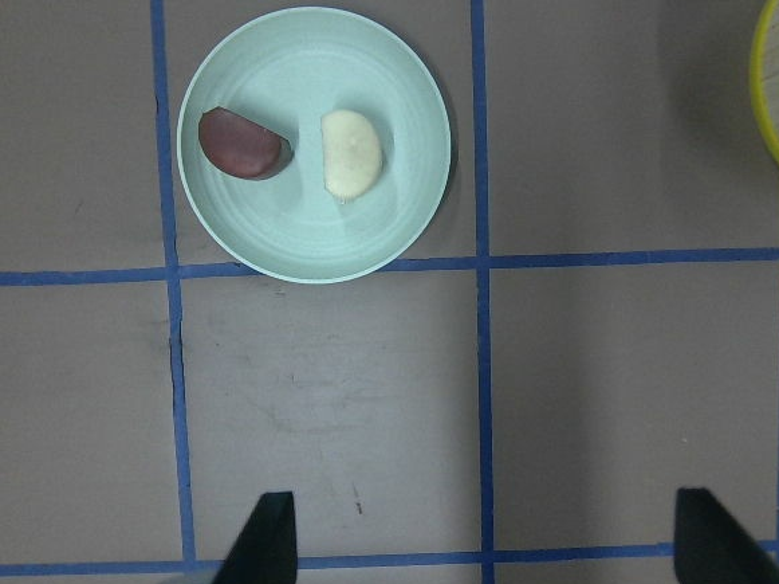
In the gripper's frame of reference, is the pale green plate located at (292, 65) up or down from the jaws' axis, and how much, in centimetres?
up 18 cm

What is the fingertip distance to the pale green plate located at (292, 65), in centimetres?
about 40 cm

